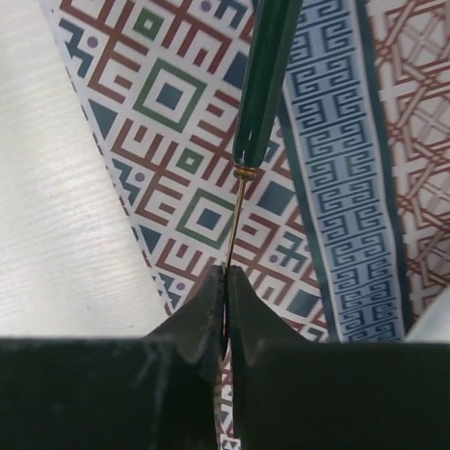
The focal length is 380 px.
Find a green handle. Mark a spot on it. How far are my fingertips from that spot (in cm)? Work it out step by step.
Where the fingertips would meet: pixel (227, 273), depth ≈ 14.9 cm
Green handle: pixel (277, 10), depth ≈ 10.8 cm
Forward = object depth - fingertip depth = 10.8 - 14.9 = -4.1 cm
Right of the fingertips ≈ 1.5 cm
Down from the fingertips ≈ -8.1 cm
Straight-line distance = √(forward² + right² + down²) = √((-4.1)² + 1.5² + (-8.1)²) = 9.2 cm
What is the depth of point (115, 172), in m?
0.181
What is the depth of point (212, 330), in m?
0.086
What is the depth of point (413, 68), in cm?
17.5
